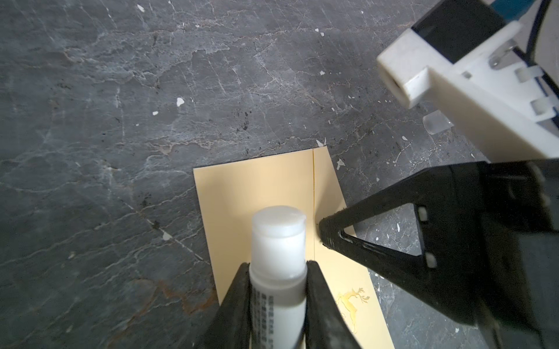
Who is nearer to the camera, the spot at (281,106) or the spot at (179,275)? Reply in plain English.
Measured from the camera, the closer of the spot at (281,106) and the spot at (179,275) is the spot at (179,275).
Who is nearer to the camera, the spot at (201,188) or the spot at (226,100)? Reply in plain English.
Measured from the camera, the closer of the spot at (201,188) and the spot at (226,100) is the spot at (201,188).
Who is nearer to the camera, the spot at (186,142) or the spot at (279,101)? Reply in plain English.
Measured from the camera, the closer of the spot at (186,142) and the spot at (279,101) is the spot at (186,142).
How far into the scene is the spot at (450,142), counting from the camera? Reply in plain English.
The depth of the spot at (450,142) is 27.6 centimeters.
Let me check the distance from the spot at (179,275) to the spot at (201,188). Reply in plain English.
Between the spot at (179,275) and the spot at (201,188), the distance is 4.4 centimeters.
